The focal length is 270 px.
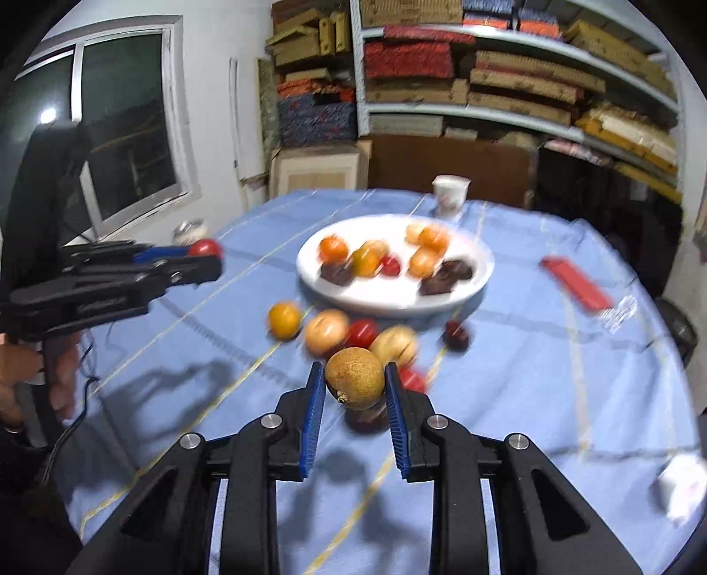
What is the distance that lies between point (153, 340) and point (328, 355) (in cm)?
23.8

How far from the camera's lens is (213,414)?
0.203 m

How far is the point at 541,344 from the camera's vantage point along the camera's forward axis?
0.801 feet

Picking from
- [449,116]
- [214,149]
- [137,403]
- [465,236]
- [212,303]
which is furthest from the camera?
[214,149]

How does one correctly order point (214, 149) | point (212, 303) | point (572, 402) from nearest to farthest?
point (572, 402), point (212, 303), point (214, 149)

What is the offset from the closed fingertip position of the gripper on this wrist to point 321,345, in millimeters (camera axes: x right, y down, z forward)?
(-31, 3, 113)

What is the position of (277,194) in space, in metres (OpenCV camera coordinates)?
(-0.485, -0.664, 1.553)

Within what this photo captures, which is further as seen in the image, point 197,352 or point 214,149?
point 214,149

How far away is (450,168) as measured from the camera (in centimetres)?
116.5

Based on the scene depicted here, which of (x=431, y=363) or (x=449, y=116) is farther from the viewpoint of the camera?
(x=449, y=116)

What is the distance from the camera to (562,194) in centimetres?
90.2

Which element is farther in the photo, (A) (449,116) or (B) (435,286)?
(A) (449,116)

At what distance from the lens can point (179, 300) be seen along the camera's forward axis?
13.77 inches

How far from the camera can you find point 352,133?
135.3cm

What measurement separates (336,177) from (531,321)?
1.337 m

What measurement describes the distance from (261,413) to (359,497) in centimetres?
10.6

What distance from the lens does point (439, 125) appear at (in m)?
1.124

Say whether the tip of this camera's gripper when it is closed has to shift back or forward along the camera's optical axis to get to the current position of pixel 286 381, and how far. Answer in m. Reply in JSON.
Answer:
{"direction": "forward", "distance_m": 0.105}

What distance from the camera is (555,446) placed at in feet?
0.493

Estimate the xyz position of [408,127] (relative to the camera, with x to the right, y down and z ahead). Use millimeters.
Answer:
(278, -905, 1189)

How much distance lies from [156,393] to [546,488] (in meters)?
0.311

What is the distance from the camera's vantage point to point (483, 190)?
1.144 meters

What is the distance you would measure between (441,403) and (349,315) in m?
0.142

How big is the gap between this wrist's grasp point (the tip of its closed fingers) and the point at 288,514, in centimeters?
11.5

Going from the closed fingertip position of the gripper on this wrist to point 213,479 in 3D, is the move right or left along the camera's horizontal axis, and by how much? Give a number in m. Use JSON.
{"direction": "left", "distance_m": 0.042}

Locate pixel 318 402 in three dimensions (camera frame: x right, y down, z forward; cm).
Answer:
(-1.4, 3.7, 9.6)

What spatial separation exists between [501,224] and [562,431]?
471mm
